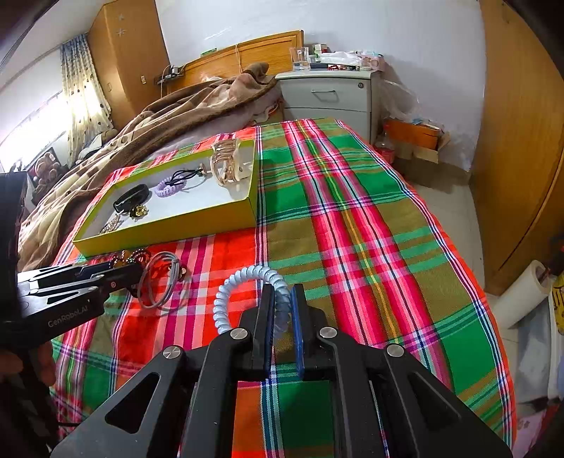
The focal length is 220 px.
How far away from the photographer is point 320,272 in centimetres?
16.0

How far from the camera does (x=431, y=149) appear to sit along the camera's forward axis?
80.2 centimetres

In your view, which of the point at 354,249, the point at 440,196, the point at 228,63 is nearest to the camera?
the point at 354,249

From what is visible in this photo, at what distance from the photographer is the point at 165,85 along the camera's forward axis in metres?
1.482

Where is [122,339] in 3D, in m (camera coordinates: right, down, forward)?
(-0.136, 0.088, 0.134)

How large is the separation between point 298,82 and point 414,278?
883 mm

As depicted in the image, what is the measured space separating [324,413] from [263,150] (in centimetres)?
33.6

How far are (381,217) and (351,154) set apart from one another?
125 mm

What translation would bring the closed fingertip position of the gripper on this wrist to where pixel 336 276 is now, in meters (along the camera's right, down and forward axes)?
(0.041, -0.007, 0.026)

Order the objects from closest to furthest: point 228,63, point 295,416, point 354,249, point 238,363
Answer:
1. point 238,363
2. point 295,416
3. point 354,249
4. point 228,63

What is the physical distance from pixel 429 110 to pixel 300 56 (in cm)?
74.5

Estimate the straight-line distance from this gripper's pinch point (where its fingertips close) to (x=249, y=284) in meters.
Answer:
0.042

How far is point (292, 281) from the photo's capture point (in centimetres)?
15.9

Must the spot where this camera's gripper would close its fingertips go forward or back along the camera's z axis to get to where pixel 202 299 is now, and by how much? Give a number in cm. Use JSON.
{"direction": "forward", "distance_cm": 3.0}

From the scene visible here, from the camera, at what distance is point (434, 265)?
0.466 feet

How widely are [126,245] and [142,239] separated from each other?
0.102 ft

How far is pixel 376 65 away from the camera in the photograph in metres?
0.713

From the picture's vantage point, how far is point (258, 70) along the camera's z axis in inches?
31.96

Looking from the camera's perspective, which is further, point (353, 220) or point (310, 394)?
point (353, 220)

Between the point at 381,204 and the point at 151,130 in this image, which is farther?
the point at 151,130

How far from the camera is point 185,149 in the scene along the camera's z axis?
40.1cm

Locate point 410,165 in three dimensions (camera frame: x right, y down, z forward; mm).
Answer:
(731, -399, 1016)

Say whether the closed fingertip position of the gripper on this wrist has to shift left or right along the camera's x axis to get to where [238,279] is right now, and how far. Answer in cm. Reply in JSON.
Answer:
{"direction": "left", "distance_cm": 2.9}

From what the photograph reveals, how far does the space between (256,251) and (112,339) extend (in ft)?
0.523

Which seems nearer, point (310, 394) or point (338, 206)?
point (310, 394)

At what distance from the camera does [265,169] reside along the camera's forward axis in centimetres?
28.1

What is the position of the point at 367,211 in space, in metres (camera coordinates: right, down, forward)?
(0.084, -0.024, 0.196)
